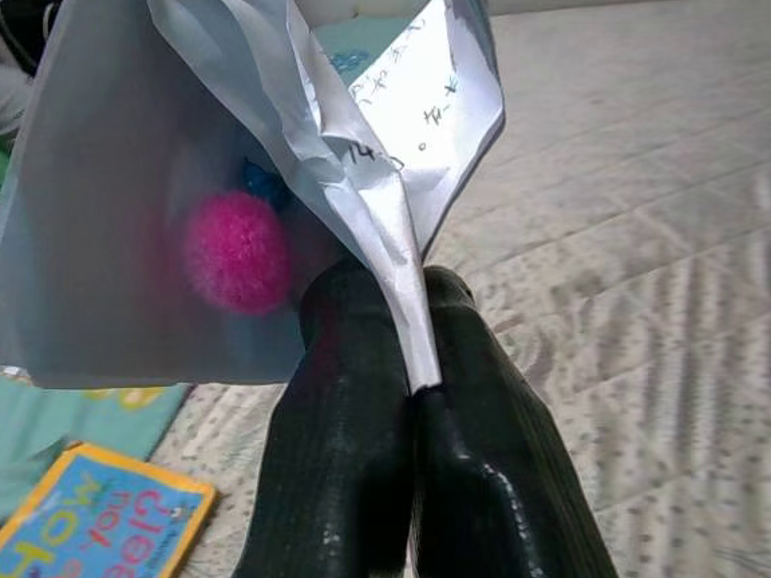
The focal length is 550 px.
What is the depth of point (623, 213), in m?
0.634
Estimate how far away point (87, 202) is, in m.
0.086
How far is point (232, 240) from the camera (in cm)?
9.9
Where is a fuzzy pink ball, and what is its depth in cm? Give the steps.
Location: (237, 250)
Opposite edges: (236, 191), (236, 311)
Size in the image = 311 − 191 = 120 px
Actual size ≈ 2.2 cm
Distance from the camera = focal length × actual size / size in the image = 550 × 2.2 / 120 = 10.1 cm
